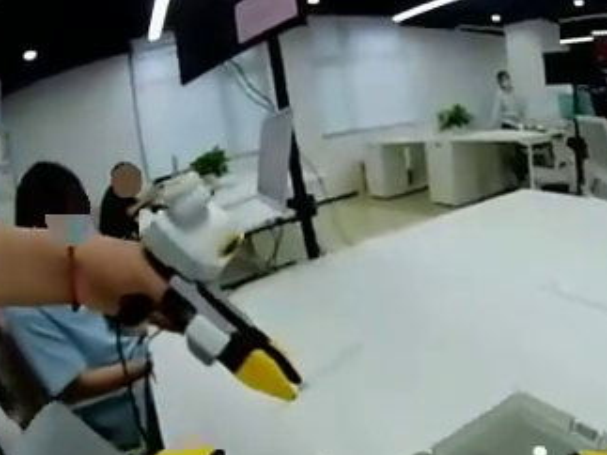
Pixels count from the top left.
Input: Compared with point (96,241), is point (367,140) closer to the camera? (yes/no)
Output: no
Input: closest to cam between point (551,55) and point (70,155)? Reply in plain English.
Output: Point (551,55) is the nearer one.
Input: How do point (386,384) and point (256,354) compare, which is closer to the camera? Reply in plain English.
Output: Pretty sure it's point (256,354).
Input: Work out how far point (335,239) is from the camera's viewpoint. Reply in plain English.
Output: About 3.66 meters.
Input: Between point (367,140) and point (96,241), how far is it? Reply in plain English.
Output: Somewhere around 5.41 meters.
